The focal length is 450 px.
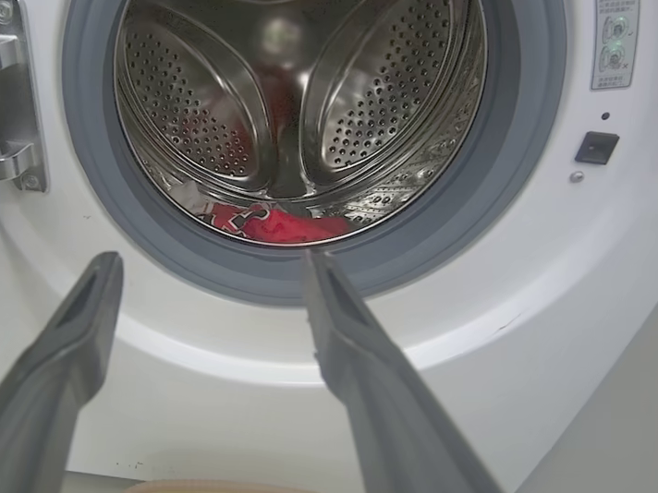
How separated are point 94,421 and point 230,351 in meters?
0.179

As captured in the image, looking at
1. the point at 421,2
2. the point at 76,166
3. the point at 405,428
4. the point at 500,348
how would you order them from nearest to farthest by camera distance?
the point at 405,428 < the point at 76,166 < the point at 500,348 < the point at 421,2

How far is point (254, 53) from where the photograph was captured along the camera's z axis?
643mm

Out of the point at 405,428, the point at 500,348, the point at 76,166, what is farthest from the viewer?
the point at 500,348

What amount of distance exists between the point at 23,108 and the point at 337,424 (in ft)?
1.339

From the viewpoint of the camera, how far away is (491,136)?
0.377m

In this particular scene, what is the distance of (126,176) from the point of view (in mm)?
343

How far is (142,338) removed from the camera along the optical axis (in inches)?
16.02

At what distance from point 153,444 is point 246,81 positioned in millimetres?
504

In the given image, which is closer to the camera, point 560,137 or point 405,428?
point 405,428

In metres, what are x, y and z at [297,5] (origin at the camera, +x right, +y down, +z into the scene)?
(-0.042, -0.329, 0.622)

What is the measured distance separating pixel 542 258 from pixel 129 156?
0.349 metres

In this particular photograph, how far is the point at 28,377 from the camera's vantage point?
0.220ft

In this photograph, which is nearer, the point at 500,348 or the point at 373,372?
the point at 373,372

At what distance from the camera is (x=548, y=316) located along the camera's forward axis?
419 mm

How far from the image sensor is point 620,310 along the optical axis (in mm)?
424

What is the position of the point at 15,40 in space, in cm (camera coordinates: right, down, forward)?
(-20.6, -13.9, 26.4)

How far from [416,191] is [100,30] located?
30.3 cm

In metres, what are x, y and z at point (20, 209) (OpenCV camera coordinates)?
(-0.251, -0.031, 0.333)

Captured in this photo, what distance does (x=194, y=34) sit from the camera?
0.612 metres

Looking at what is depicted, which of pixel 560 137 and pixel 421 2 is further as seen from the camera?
pixel 421 2

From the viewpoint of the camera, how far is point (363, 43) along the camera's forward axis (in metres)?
0.672

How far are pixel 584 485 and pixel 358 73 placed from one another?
654mm
